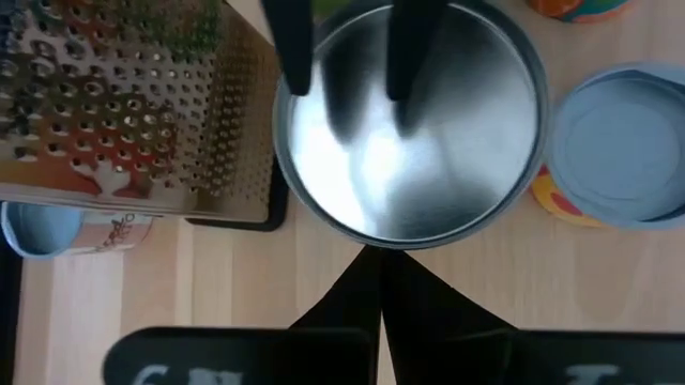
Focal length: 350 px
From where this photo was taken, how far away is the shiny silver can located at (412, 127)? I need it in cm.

The camera is 9.3 cm from the shiny silver can located at (412, 127).

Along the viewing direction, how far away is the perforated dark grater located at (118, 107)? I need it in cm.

12.2 cm, roughly.

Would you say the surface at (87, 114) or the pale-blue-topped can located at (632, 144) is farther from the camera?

The pale-blue-topped can located at (632, 144).

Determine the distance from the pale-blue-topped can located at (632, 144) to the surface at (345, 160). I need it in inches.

About 4.8 in apart.

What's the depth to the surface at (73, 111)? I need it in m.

It's 0.108 m away.

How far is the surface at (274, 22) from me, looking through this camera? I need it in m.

Approximately 0.068 m.

